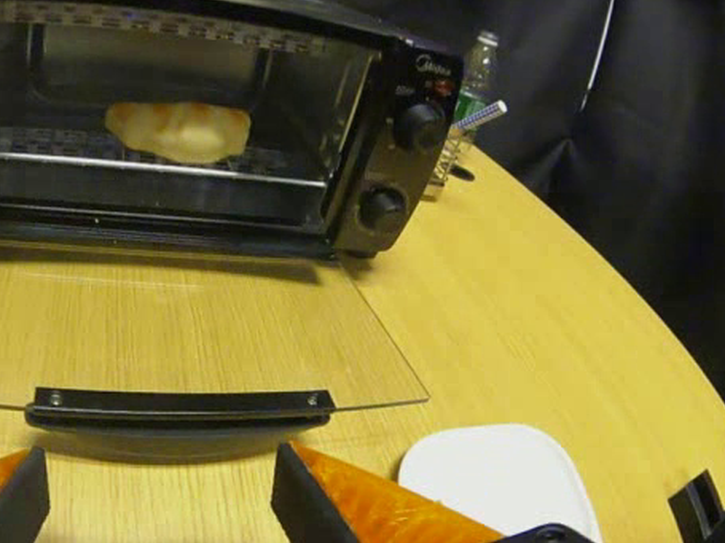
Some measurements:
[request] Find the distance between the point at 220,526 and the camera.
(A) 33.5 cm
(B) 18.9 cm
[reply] B
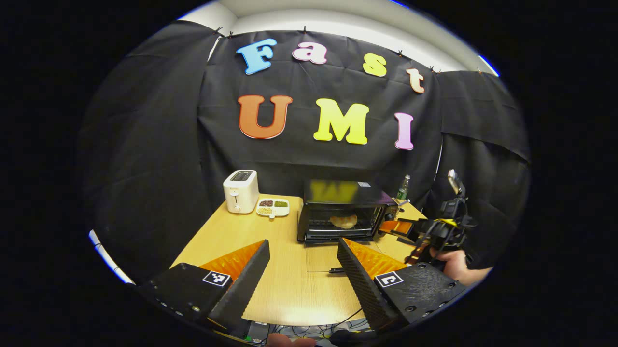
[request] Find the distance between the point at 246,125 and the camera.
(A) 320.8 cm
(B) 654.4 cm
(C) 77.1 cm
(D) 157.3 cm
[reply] C
